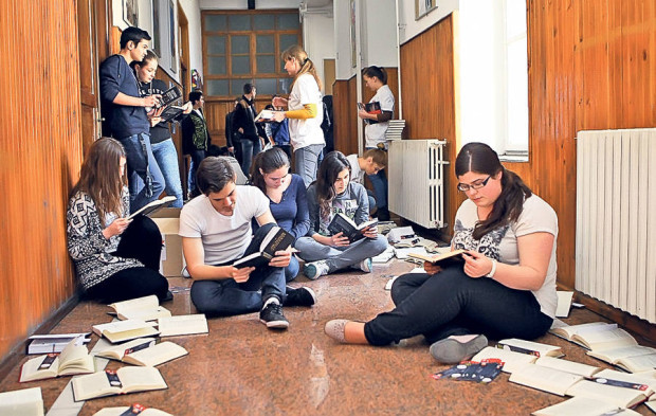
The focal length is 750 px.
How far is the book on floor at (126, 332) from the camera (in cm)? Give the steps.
Edges: (97, 334), (156, 323)
Physical size ≈ 25.7 cm
Size in the image = √((156 − 97)² + (334 − 323)²) = 60 px
Depth = focal length × physical size / size in the image = 750 × 25.7 / 60 = 321.2 cm
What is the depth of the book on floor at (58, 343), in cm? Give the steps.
Edges: (26, 345), (90, 341)
Physical size ≈ 26.2 cm
Size in the image = √((90 − 26)² + (345 − 341)²) = 64 px
Depth = focal length × physical size / size in the image = 750 × 26.2 / 64 = 307.0 cm
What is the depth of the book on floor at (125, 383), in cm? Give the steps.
Edges: (71, 388), (161, 375)
Physical size ≈ 30.8 cm
Size in the image = √((161 − 71)² + (388 − 375)²) = 91 px
Depth = focal length × physical size / size in the image = 750 × 30.8 / 91 = 253.8 cm
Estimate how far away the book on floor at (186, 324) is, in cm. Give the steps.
Edges: (157, 327), (207, 323)
Physical size ≈ 22.3 cm
Size in the image = √((207 − 157)² + (327 − 323)²) = 50 px
Depth = focal length × physical size / size in the image = 750 × 22.3 / 50 = 334.5 cm
